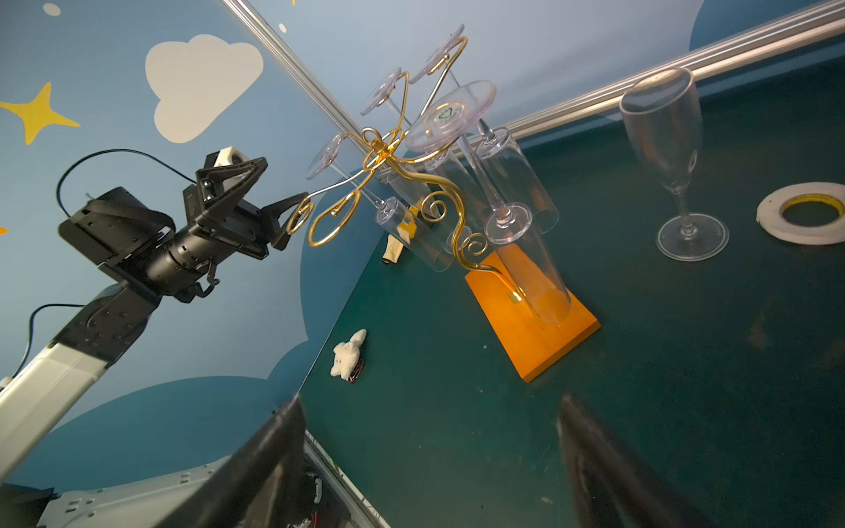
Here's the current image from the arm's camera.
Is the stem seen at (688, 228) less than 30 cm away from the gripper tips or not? no
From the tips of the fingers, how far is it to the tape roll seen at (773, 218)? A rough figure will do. ~45 cm
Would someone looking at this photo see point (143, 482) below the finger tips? yes
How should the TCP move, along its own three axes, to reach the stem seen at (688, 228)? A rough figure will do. right by 33 cm, then down by 6 cm, then forward by 27 cm
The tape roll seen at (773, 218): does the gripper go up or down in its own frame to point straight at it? down
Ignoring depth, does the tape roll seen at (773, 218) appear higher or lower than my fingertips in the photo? higher
